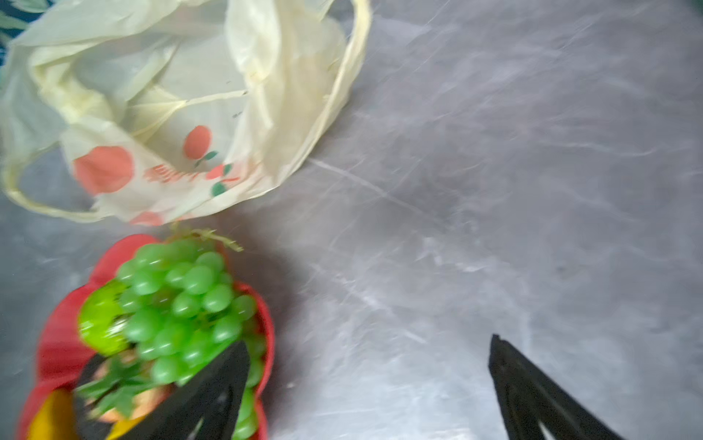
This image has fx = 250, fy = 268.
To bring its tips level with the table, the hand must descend 13.6 centimeters.
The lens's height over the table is 23.7 centimeters.
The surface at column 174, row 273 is 8.5 centimeters above the table.
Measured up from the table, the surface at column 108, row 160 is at 6.9 centimeters.
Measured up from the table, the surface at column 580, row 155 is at 0.0 centimeters.
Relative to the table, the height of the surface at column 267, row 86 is 10.6 centimeters.
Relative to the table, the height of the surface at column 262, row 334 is 4.0 centimeters.
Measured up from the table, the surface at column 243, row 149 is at 9.9 centimeters.
